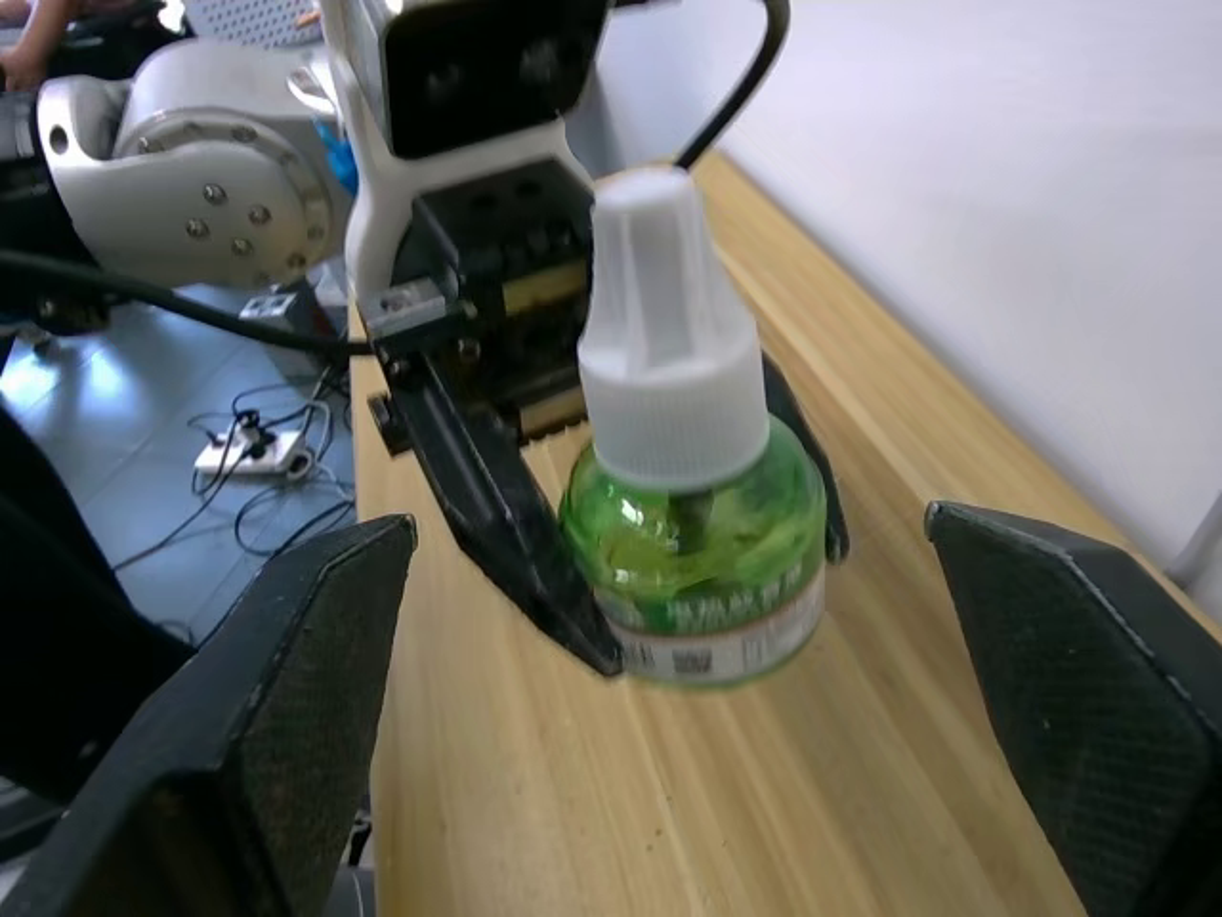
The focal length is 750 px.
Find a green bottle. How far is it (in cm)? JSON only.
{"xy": [694, 511], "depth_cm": 11.4}
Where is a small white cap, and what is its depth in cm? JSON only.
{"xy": [669, 352], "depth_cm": 10.0}
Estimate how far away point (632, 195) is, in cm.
9.0
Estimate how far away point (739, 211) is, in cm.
49.3
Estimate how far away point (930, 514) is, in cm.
10.2
